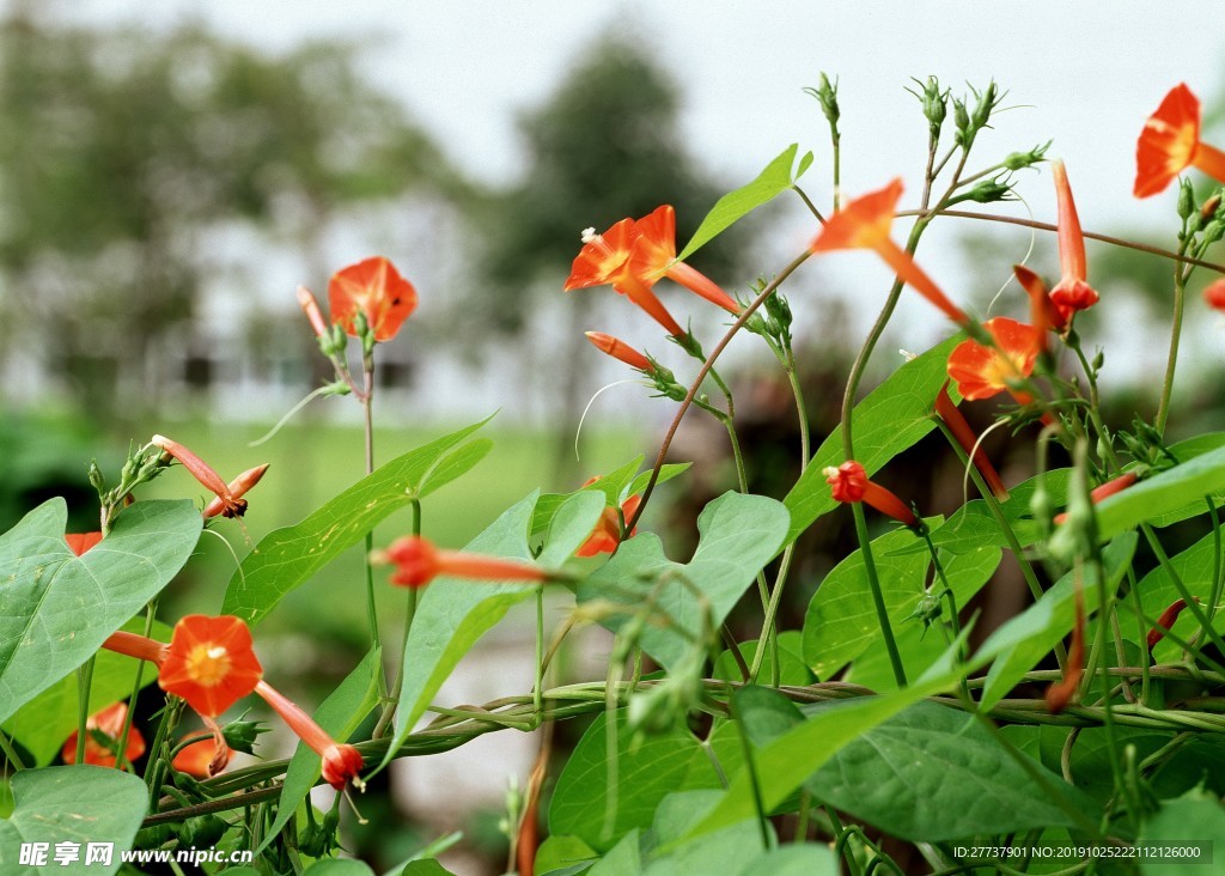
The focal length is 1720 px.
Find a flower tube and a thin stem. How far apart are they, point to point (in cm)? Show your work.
Flower tube: at (450, 564), depth ≈ 30.7 cm
Thin stem: at (702, 377), depth ≈ 40.7 cm
Offset in the image plane ≈ 6.2 cm
Depth offset = 40.7 − 30.7 = 10.0 cm
Straight-line distance = √(offset in the image plane² + depth offset²) = √(6.2² + 10.0²) = 11.8 cm
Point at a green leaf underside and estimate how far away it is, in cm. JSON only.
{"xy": [934, 778], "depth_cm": 34.1}
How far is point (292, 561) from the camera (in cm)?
43.2
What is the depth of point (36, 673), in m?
0.390
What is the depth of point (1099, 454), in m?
0.401
